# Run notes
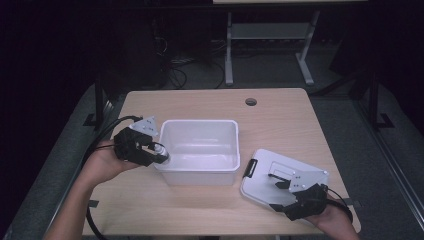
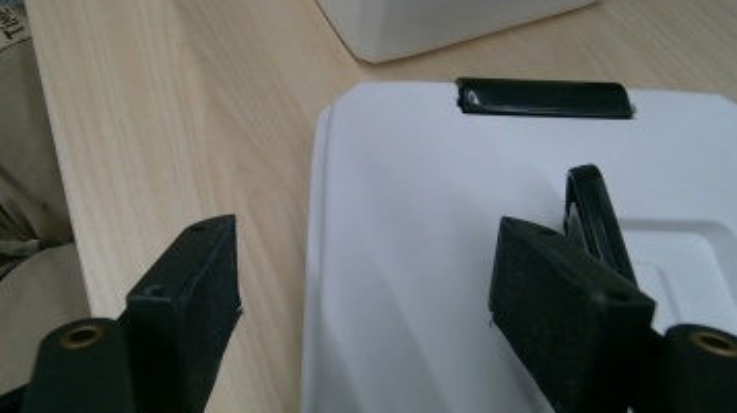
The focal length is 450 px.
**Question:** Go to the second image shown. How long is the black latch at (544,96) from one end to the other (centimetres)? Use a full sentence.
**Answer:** The physical length of the black latch at (544,96) comes to roughly 6.7 cm.

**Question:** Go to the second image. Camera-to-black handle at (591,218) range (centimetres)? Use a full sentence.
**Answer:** The distance between the camera and the black handle at (591,218) comes out to 11.0 cm.

